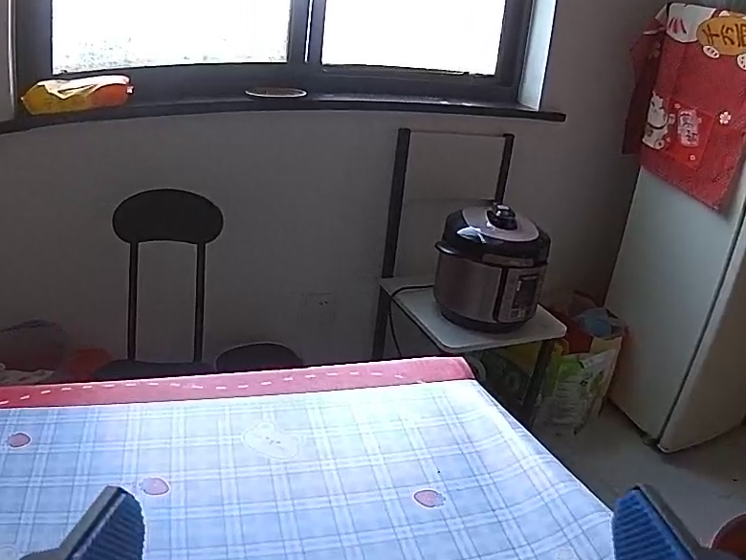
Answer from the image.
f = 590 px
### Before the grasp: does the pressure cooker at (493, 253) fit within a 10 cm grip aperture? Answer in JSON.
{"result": false}

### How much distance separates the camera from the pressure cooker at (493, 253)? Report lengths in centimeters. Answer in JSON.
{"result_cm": 133.5}

